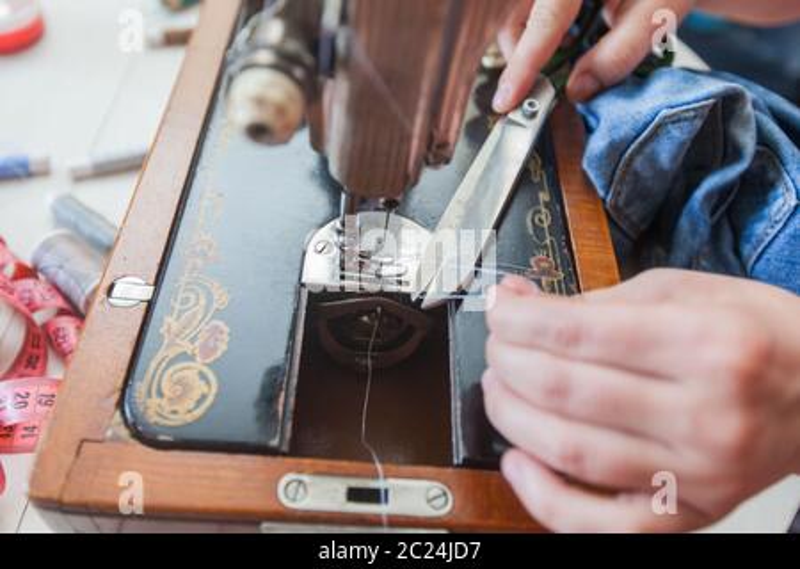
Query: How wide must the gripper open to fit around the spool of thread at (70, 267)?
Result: From the image, the width of the spool of thread at (70, 267) is estimated at 0.9 inches.
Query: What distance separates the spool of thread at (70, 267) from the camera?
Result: The camera's distance to the spool of thread at (70, 267) comes out to 20.4 inches.
